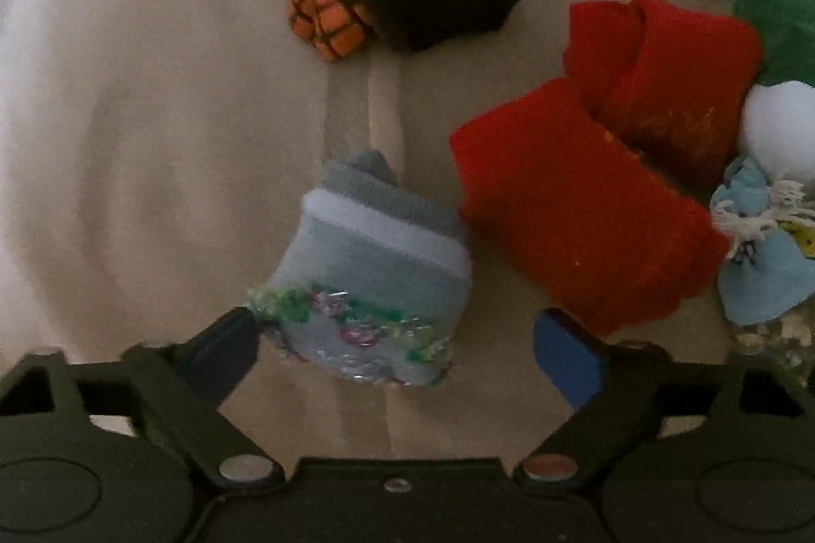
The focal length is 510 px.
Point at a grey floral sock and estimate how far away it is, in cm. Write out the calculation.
Position in the image: (369, 292)
Endpoints: (330, 372), (420, 197)
Apparent size = √((420 - 330)² + (372 - 197)²) = 197 px
True size ≈ 5.5 cm
Depth = focal length × true size / apparent size = 510 × 5.5 / 197 = 14.2 cm
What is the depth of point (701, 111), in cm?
13.8
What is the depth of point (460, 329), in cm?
15.8
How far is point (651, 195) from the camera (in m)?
0.13
